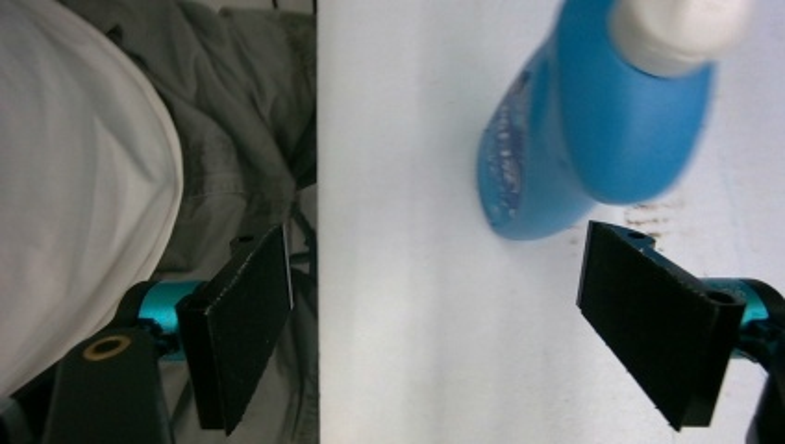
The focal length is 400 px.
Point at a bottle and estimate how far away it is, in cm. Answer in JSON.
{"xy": [589, 135], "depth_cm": 13.5}
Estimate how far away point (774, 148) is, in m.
0.29
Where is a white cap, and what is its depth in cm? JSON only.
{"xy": [671, 34], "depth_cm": 11.3}
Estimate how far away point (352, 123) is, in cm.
30.6
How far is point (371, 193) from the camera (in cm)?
29.8
